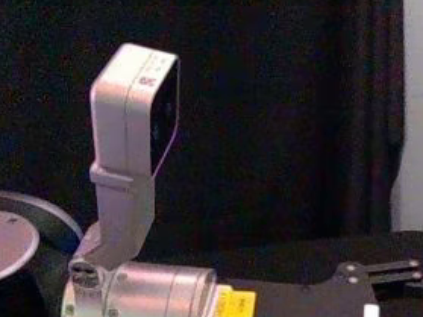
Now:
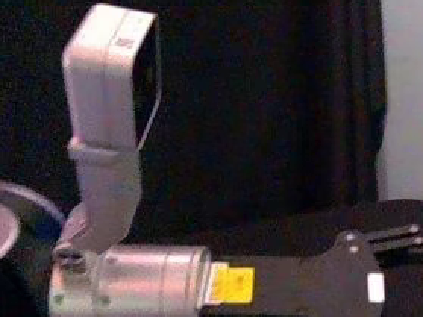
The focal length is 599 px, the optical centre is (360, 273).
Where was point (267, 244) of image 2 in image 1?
[276, 267]
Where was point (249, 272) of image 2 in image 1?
[251, 295]
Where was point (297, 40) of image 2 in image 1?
[321, 72]
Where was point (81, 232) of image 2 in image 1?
[95, 249]
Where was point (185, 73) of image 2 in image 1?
[211, 98]
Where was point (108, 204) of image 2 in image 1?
[122, 224]
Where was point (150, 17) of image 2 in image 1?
[173, 58]
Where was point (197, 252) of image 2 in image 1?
[203, 274]
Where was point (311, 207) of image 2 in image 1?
[325, 233]
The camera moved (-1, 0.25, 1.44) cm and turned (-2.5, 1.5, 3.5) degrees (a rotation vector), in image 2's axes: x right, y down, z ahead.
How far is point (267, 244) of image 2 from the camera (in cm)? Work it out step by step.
Match in image 1: (276, 267)
Lens distortion: small
Corrected for the turn = (276, 267) rotated by (2.5, -1.5, -3.5) degrees = (259, 246)
Parallax in x = 259 - 267 = -8 px, too small to triangulate
Depth ≈ 73.1 cm
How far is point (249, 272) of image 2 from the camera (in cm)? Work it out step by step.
Match in image 1: (251, 295)
Lens distortion: small
Corrected for the turn = (251, 295) rotated by (2.5, -1.5, -3.5) degrees = (236, 276)
Parallax in x = 236 - 249 = -13 px
Pixels from centre = 236 - 360 = -124 px
Depth = (focal length × move right - pixels from centre × move ahead) / parallax = (599 × (-1) - (-124) × 1.44) / (-13) = (-599 - (-178.56)) / (-13) = -420.44 / (-13) = 32.3 cm
